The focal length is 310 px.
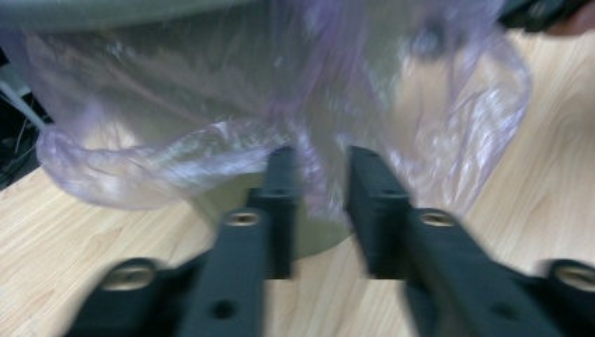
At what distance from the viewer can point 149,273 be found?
0.199 feet

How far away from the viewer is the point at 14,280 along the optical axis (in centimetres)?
26.0

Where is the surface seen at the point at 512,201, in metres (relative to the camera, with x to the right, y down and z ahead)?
(0.173, 0.026, 0.243)

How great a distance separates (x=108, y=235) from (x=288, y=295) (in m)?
0.18

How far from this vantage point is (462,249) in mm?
62

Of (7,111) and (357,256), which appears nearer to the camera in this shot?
(357,256)

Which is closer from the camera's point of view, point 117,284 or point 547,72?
point 117,284

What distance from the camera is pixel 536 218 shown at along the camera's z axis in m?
0.23

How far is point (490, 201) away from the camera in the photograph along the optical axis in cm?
24.7

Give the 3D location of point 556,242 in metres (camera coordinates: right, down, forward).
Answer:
(0.184, 0.052, 0.215)

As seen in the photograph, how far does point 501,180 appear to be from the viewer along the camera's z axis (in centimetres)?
25.8

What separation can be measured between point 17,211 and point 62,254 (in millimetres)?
103

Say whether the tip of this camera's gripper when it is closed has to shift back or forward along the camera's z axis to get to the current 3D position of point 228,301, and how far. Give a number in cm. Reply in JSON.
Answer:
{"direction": "back", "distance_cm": 6.3}

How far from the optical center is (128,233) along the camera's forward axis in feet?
0.91

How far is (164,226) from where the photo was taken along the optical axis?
0.28 metres

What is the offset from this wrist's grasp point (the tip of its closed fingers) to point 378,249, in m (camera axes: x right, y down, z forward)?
(0.013, 0.015, -0.029)

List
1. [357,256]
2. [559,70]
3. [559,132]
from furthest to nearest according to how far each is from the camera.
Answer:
[559,70] > [559,132] > [357,256]

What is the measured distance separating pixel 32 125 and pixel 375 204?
208.0cm

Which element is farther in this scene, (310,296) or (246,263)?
(310,296)

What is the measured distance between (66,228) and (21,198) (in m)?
0.09

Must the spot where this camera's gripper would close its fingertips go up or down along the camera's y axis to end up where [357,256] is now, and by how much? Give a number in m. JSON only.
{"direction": "down", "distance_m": 0.058}

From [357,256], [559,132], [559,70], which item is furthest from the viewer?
[559,70]

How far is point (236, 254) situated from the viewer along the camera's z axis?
6.2 centimetres

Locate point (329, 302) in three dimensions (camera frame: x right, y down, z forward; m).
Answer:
(0.022, 0.092, 0.208)

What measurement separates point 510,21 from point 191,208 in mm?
285

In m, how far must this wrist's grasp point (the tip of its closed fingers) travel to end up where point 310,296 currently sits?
0.13

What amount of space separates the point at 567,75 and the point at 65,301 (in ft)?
1.77
